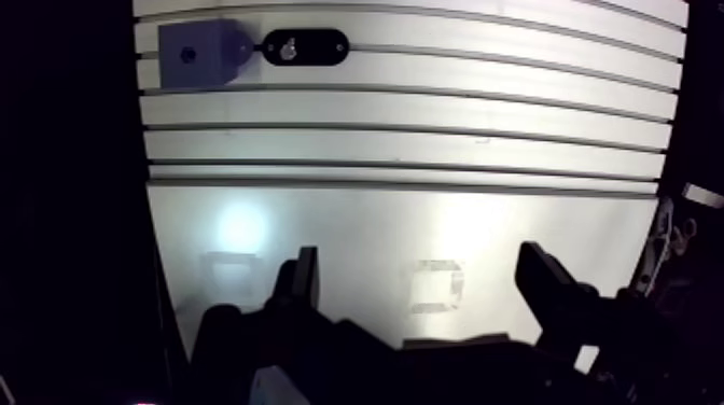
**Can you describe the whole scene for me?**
A pale metallic work surface, grooved along its far part and smooth nearer the camera, is lit by bright reflections against dark surroundings. A purple block and a black rounded plate sit on the grooved part at the upper left. Two dark gripper fingers reach in from the bottom.

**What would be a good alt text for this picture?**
A robot gripper's view of a grooved metal worktop holding a purple block and a black plate.

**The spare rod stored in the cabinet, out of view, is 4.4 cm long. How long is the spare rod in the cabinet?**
4.4 cm

**How distant is the point at column 287, row 45 from the point at column 431, row 140 (cm)?**
Looks like 21.8 centimeters.

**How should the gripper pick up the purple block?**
Grip it gently by two opposite sides.

**What distance separates the point at column 287, row 45 from the camera (cm)?**
Somewhere near 42.6 centimeters.

**I want to know how far pixel column 302, row 170 is from the point at column 322, row 47. [cm]**
16.4 centimeters or so.

